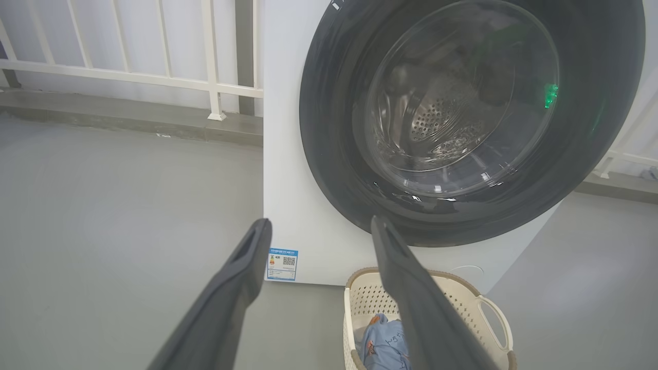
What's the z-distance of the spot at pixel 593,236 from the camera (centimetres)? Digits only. 97.3
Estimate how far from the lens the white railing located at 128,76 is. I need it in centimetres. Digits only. 99.9
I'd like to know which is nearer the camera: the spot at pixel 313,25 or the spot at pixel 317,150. spot at pixel 313,25
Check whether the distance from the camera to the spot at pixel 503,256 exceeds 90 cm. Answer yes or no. No.
